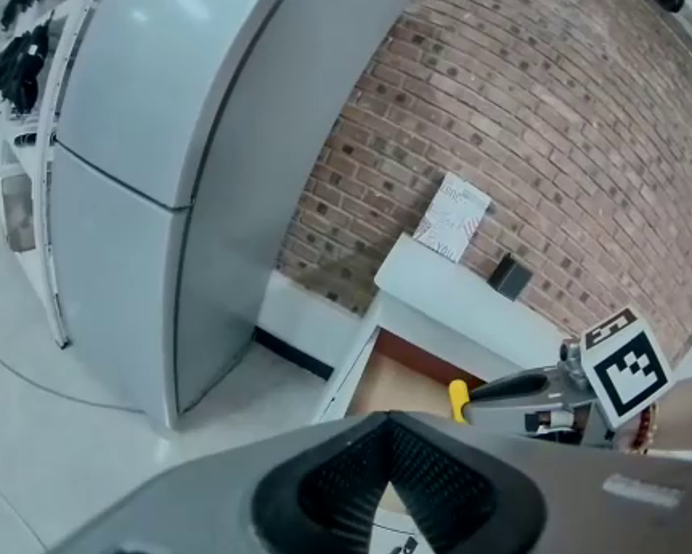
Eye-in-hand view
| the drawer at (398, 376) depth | 47.9 cm |
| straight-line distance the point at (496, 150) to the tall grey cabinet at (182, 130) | 87.5 cm |
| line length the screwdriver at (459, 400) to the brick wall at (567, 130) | 101.4 cm |
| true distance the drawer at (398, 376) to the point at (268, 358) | 73.5 cm |
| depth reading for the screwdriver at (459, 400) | 22.4 cm |
